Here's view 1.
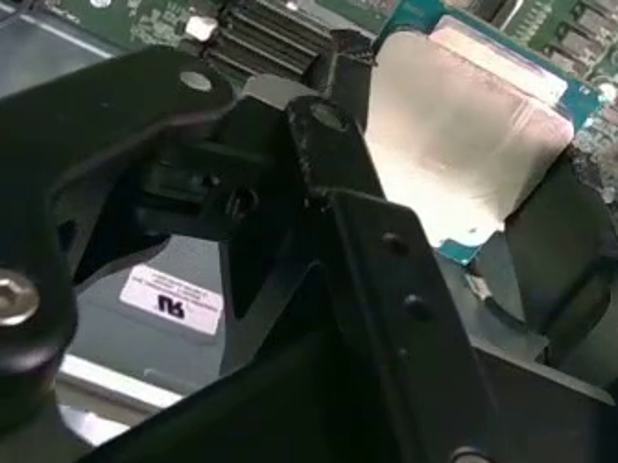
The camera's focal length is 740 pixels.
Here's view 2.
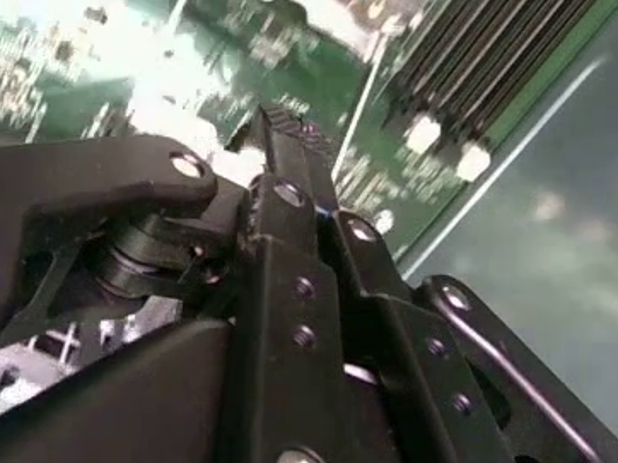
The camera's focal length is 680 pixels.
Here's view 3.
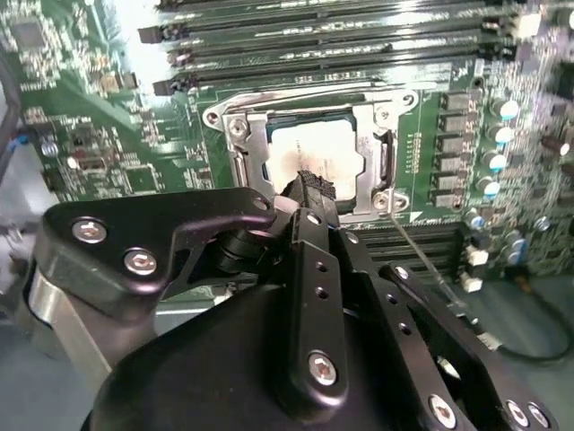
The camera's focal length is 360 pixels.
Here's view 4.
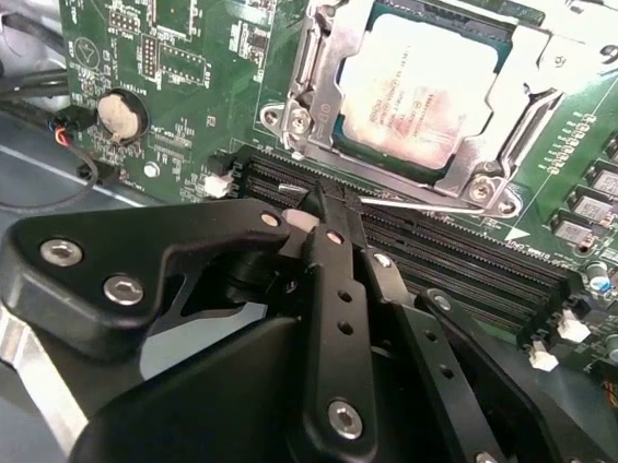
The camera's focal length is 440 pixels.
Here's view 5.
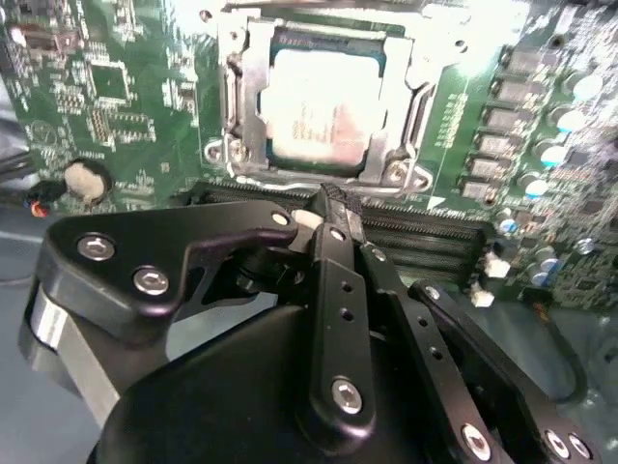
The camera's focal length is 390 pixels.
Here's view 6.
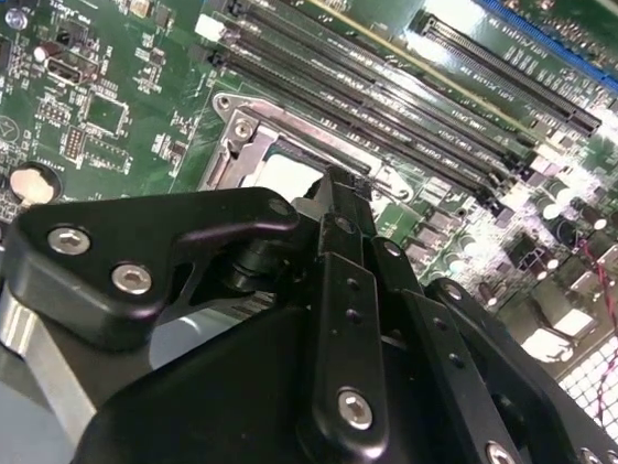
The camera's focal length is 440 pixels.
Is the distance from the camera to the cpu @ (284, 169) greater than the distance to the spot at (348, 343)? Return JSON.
{"result": true}
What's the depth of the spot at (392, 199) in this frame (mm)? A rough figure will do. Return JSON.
{"result_mm": 212}
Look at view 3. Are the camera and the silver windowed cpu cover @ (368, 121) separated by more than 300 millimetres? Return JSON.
{"result": false}
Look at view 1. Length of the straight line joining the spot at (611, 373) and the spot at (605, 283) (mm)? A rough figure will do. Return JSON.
{"result_mm": 23}
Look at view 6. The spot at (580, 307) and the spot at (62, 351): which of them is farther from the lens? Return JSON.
{"result": "spot at (580, 307)"}
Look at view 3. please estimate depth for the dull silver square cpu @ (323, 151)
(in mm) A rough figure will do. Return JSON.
{"result_mm": 173}
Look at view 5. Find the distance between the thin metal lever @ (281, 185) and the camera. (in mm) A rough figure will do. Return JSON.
{"result_mm": 178}
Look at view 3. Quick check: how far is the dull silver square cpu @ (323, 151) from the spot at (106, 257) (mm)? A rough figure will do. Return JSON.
{"result_mm": 126}
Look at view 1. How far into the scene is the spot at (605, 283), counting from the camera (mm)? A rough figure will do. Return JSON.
{"result_mm": 116}
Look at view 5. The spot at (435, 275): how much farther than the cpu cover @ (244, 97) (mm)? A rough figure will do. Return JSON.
{"result_mm": 45}
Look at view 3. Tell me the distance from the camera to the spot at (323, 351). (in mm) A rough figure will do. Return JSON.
{"result_mm": 65}
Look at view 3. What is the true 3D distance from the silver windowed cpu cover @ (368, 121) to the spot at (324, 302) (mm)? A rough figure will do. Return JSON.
{"result_mm": 111}
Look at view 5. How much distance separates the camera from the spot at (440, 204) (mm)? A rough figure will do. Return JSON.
{"result_mm": 175}
